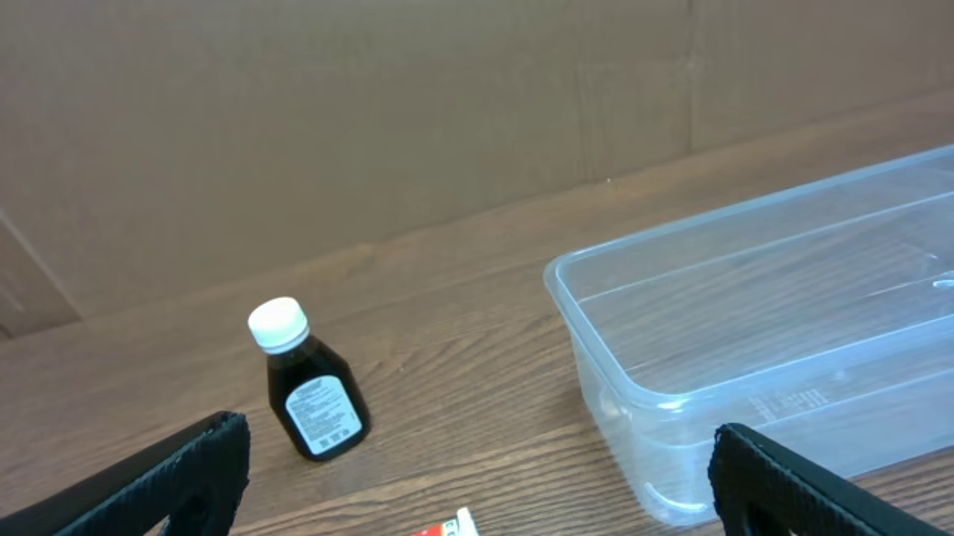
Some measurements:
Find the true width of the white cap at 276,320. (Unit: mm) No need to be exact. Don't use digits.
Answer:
Thirty millimetres.
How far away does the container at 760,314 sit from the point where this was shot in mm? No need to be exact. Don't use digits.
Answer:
Three hundred forty-nine millimetres.
